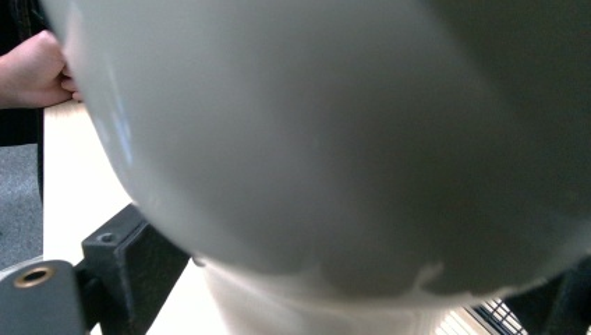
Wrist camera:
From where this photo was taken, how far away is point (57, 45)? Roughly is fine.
0.31 meters
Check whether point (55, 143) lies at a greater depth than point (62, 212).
yes
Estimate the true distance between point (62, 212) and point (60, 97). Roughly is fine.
0.20 meters
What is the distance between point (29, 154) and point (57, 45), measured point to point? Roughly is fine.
1.37 meters
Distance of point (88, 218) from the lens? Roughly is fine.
0.22 meters
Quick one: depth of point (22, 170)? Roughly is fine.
1.23 meters
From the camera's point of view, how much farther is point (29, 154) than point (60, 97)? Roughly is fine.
0.97 meters
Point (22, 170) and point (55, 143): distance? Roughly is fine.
1.28 meters
